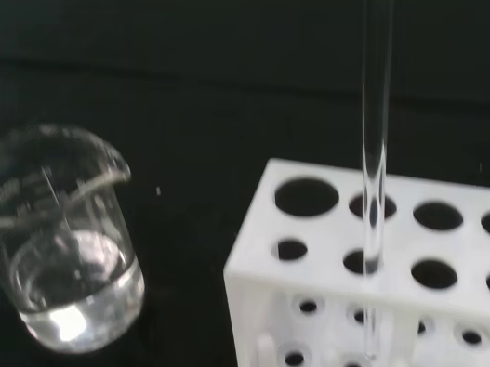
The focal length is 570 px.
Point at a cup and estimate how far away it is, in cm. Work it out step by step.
Pixel: (66, 243)
Endpoints: (72, 126), (72, 352)
Apparent span = 352 - 126 = 226 px
Actual span ~ 11.7 cm
Distance from the camera = focal length * actual span / apparent span = 570 * 11.7 / 226 = 29.5 cm
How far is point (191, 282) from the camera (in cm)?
33.3
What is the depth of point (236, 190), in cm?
39.0
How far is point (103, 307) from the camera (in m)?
0.290
